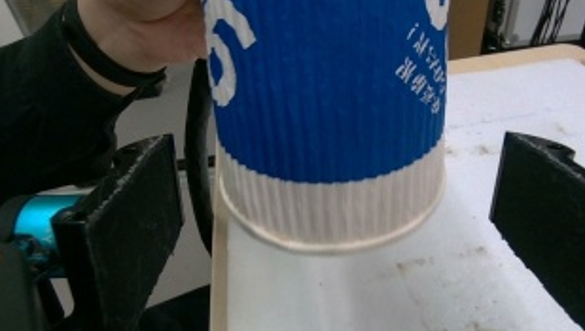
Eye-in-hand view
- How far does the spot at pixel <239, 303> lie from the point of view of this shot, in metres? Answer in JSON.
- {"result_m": 0.321}
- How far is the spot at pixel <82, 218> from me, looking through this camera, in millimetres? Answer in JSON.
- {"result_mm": 70}
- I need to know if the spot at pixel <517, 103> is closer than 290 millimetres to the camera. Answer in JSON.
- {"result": false}
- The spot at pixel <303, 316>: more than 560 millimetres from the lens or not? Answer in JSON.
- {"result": false}
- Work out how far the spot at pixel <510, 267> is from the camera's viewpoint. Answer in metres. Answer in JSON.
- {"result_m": 0.315}
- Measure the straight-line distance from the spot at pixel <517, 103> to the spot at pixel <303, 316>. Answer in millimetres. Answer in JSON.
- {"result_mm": 398}
